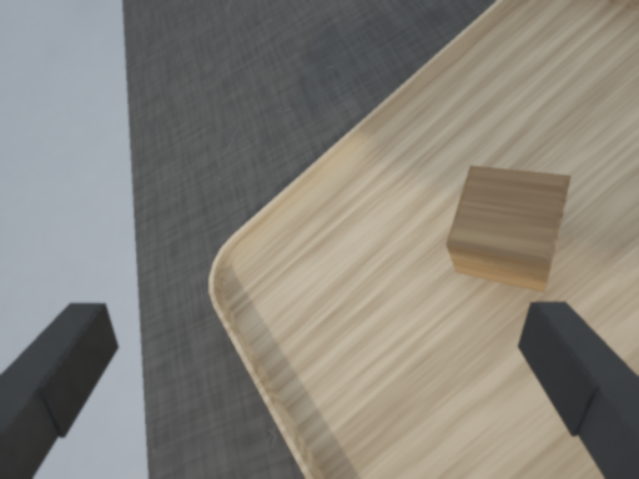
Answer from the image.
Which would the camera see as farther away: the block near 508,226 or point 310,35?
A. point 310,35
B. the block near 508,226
A. point 310,35
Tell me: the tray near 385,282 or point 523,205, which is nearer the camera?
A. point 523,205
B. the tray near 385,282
A. point 523,205
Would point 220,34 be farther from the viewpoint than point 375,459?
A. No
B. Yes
B. Yes
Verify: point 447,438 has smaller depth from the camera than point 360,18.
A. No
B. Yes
B. Yes
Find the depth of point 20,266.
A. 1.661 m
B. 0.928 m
A. 1.661 m
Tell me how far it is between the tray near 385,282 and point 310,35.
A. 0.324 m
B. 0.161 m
B. 0.161 m
